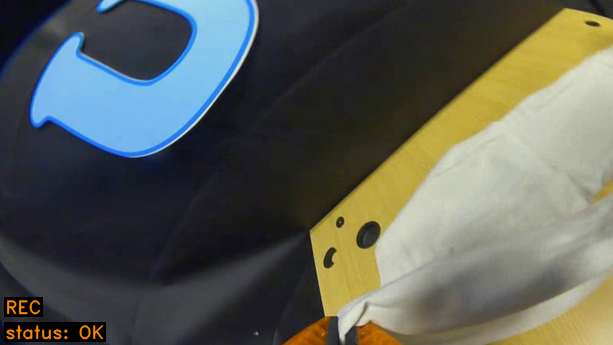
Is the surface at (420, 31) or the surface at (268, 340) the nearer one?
surface at (420, 31)
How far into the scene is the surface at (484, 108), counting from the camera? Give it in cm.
36.5
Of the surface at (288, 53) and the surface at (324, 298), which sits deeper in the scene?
surface at (324, 298)
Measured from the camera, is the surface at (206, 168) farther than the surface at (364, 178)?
nope
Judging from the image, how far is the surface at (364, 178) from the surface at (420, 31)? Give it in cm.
32.7
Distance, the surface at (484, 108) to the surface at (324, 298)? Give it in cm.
49.8
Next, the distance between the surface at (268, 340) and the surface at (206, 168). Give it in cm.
48.2
